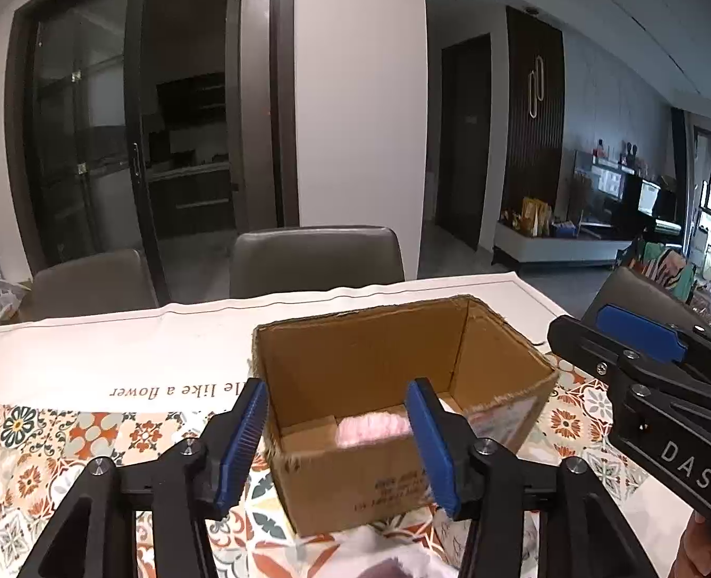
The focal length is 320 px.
**Question:** Could you tell me how far apart the spot at pixel 369,423 and the spot at pixel 492,208 really are, in centimetres? Return JSON.
**Answer:** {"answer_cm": 273}

**Question:** How far back from the lens is the spot at pixel 436,202, in centimetres? Return JSON.
**Answer:** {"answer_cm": 359}

**Question:** Please report the distance between the lens and the spot at pixel 266,175. Use centimetres. Return JSON.
**Answer:** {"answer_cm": 139}

**Question:** the depth at the spot at pixel 492,208, in centimetres? Return JSON.
**Answer:** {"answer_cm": 259}

**Question:** Is the spot at pixel 208,156 or is the spot at pixel 87,238 the farther one from the camera? Return JSON.
**Answer:** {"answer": "spot at pixel 208,156"}

**Question:** Work out how far the spot at pixel 447,216 is from the camera's viewpoint. Use centimetres. Return JSON.
**Answer:** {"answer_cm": 342}

